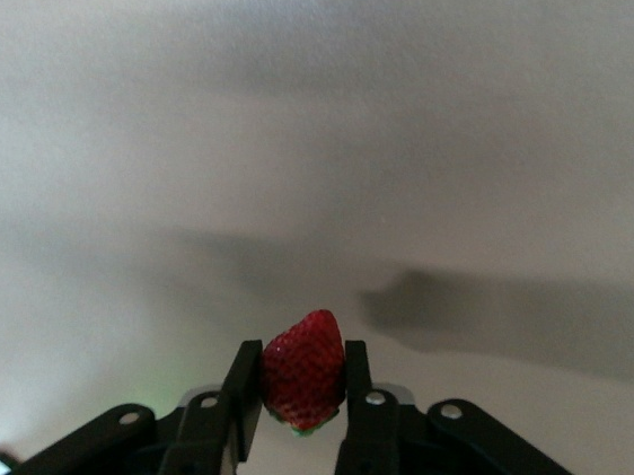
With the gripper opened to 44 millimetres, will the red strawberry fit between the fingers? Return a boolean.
true
